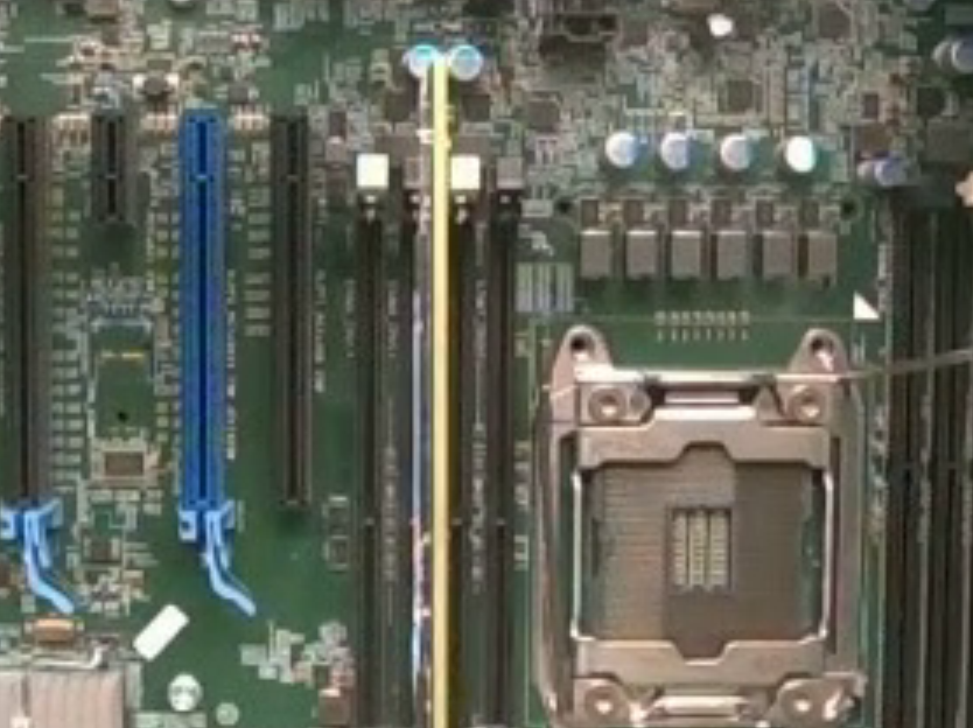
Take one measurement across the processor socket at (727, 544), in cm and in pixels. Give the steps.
Physical span: about 7.7 cm
Endpoints: (537, 544), (859, 544)
Span in pixels = 859 - 537 = 322 px
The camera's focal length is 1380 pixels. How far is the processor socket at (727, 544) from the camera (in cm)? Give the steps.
Distance from the camera = focal length * physical span / span in pixels = 1380 * 7.7 / 322 = 33.0 cm
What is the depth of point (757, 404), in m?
0.320
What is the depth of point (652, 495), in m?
0.321
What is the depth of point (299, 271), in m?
0.314
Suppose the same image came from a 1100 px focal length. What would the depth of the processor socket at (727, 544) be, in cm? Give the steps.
Distance from the camera = focal length * physical span / span in pixels = 1100 * 7.7 / 322 = 26.3 cm
